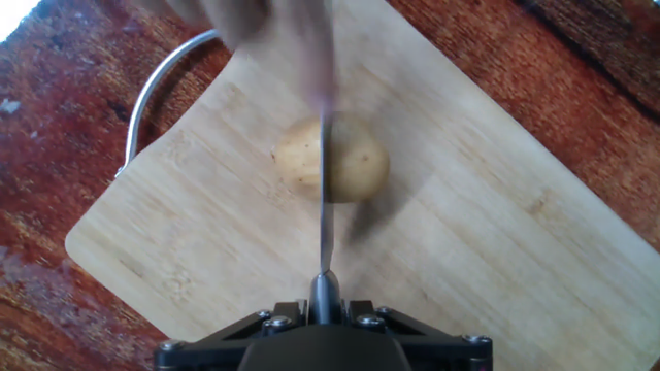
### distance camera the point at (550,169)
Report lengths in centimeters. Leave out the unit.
29.5

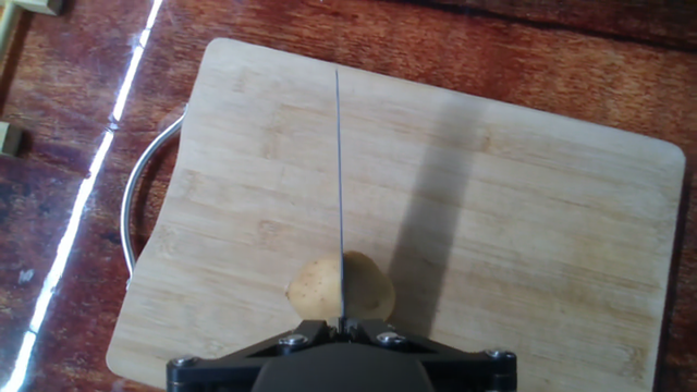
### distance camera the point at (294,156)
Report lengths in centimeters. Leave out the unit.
33.2

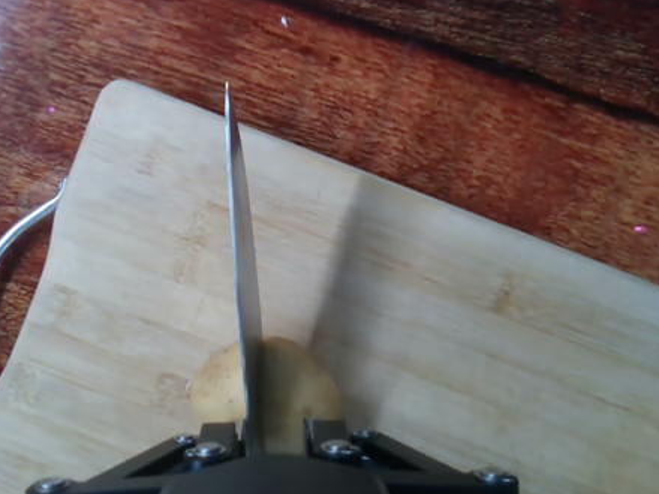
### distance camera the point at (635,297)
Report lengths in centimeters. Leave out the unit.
32.0

